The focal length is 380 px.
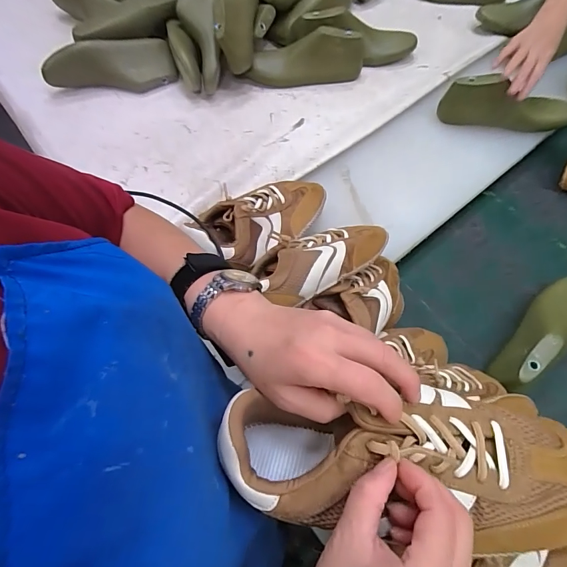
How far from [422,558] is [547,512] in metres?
0.109

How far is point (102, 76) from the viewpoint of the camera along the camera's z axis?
2.624 ft

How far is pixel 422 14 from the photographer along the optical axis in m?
0.980

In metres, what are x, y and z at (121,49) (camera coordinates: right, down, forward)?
(-0.335, -0.484, 0.786)

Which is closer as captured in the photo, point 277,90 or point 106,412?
point 106,412

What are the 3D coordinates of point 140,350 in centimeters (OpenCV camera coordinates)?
(-7.9, 3.7, 21.1)

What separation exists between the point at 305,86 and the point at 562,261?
24.66 inches

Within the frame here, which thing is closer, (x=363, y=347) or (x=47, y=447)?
(x=47, y=447)

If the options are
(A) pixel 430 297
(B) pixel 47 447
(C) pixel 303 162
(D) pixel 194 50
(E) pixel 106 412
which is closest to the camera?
(B) pixel 47 447

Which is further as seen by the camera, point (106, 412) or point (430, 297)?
point (430, 297)

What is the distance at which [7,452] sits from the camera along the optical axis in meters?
0.151

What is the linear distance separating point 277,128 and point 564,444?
0.697 meters

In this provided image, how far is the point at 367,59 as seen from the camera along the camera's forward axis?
0.854 m

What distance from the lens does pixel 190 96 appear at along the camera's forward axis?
825 millimetres

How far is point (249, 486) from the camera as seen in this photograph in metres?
0.245

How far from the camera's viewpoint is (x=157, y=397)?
21.2 centimetres

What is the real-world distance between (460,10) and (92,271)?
119.2 centimetres

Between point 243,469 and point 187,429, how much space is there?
0.050m

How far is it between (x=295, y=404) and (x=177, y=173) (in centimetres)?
59.9

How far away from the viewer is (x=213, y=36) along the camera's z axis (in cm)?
74.1

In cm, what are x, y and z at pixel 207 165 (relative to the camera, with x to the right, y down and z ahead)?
(-14.7, -23.0, 74.0)

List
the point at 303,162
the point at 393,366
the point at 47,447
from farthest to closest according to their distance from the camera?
the point at 303,162 → the point at 393,366 → the point at 47,447

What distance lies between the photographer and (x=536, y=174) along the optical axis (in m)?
0.817
